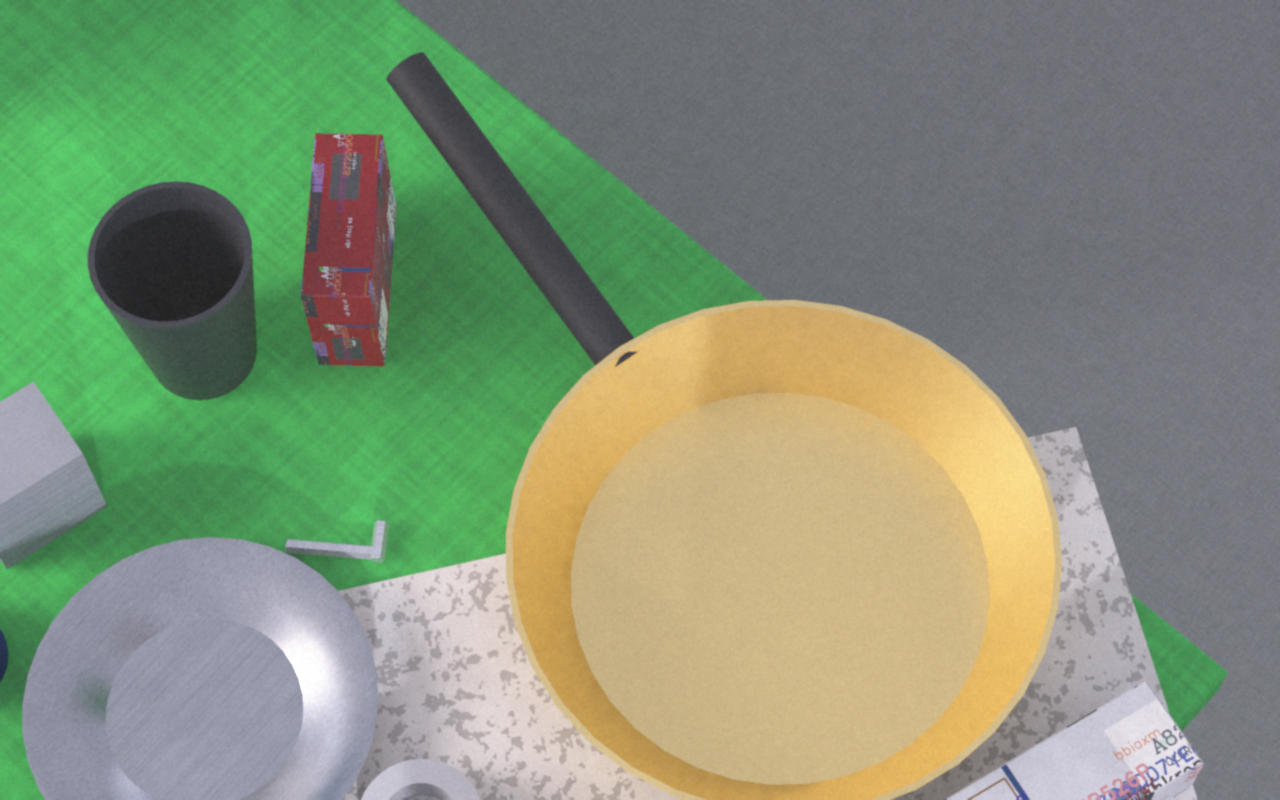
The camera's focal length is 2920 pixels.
[INFO] distance from camera to the pan at pixel <764, 531>: 4 ft
[INFO] depth of the box at pixel <349, 249>: 4 ft
[INFO] depth to the hex key at pixel <343, 548>: 4 ft
[INFO] the surface at <1044, 289> ↔ the hex key at pixel <343, 548> distance: 3 ft
[INFO] the surface at <995, 21> distance from viewpoint: 7 ft
[INFO] depth of the plate at pixel <202, 681>: 4 ft
